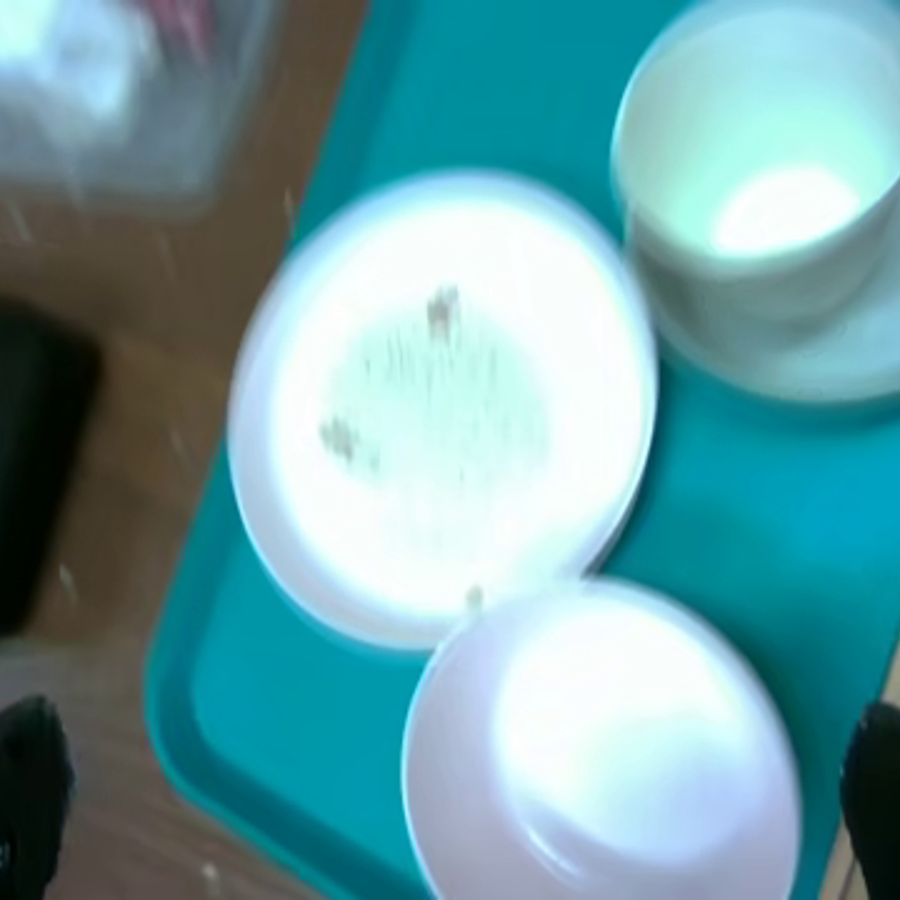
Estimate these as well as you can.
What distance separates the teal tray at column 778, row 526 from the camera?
approximately 27.4 centimetres
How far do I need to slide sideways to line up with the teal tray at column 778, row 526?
10.9 centimetres to the right
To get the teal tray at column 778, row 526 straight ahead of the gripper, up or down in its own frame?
down
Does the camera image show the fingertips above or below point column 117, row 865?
above
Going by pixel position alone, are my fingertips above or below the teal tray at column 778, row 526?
below
